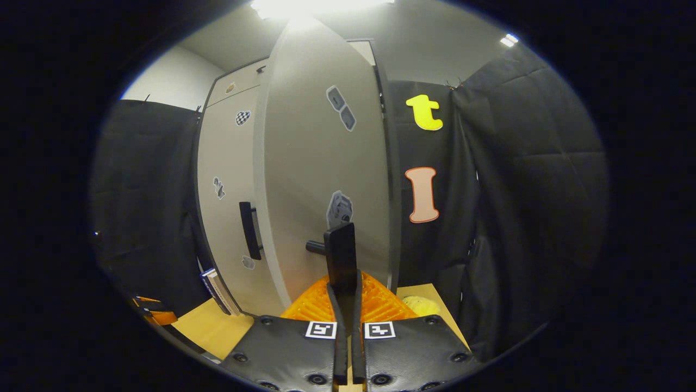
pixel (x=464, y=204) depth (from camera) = 76 cm
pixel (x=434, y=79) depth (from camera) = 77 cm
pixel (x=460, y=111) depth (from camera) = 72 cm
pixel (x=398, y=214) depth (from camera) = 30 cm
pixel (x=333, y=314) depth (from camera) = 8 cm
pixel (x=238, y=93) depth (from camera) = 32 cm
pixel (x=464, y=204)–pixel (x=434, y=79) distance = 91 cm
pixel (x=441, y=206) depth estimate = 81 cm
